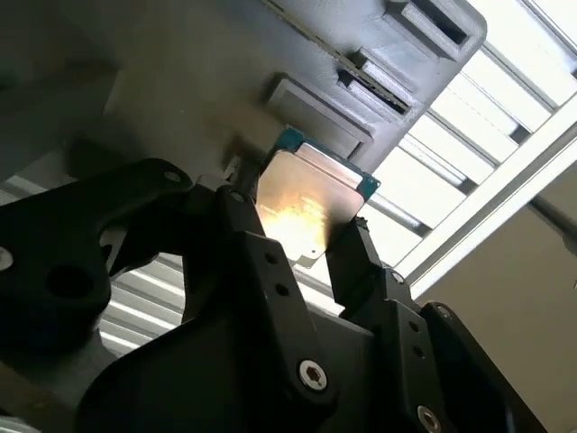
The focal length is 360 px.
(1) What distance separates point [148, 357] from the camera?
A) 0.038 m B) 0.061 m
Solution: B) 0.061 m
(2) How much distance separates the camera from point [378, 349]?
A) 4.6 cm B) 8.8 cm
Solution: B) 8.8 cm
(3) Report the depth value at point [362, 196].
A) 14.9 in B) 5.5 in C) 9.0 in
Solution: B) 5.5 in
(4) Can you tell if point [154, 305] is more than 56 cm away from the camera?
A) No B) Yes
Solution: A) No
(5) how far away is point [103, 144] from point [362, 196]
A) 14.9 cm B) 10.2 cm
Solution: A) 14.9 cm
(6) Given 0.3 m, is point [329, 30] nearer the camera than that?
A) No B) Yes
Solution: B) Yes
